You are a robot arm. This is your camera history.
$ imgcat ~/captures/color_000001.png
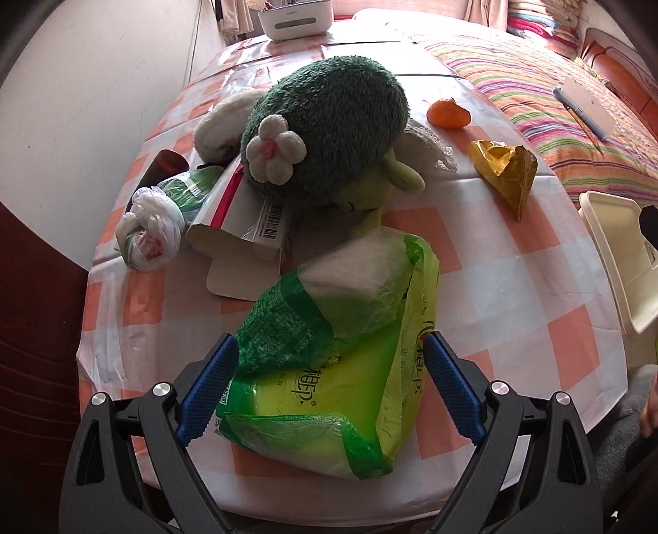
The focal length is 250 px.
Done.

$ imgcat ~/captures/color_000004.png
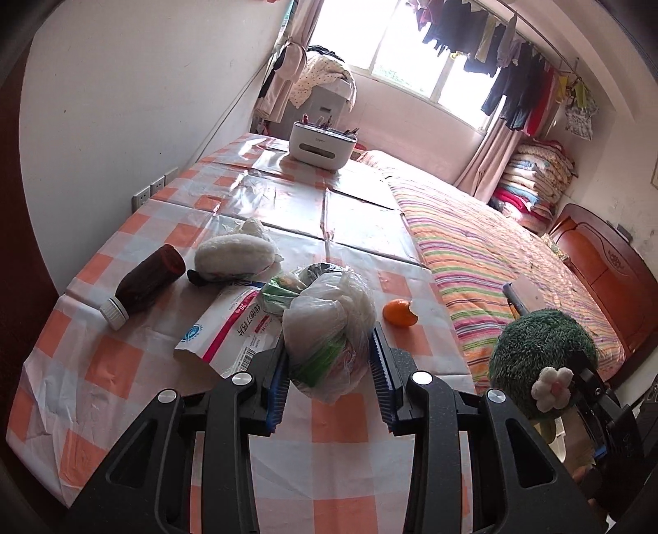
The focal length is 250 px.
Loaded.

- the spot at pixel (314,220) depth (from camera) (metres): 0.486
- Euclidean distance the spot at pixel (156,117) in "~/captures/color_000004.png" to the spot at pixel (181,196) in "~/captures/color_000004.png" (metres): 0.356
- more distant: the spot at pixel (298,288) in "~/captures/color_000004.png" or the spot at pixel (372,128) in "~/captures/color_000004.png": spot at pixel (372,128) in "~/captures/color_000004.png"
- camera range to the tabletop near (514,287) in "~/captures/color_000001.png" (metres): 0.145
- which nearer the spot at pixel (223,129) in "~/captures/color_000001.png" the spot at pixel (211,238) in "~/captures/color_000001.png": spot at pixel (211,238) in "~/captures/color_000001.png"
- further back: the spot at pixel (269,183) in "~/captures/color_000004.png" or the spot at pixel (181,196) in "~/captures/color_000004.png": spot at pixel (269,183) in "~/captures/color_000004.png"
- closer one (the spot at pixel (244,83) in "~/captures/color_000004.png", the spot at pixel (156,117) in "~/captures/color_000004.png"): spot at pixel (156,117) in "~/captures/color_000004.png"
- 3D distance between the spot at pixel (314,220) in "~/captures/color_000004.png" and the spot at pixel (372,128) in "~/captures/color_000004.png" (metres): 2.376
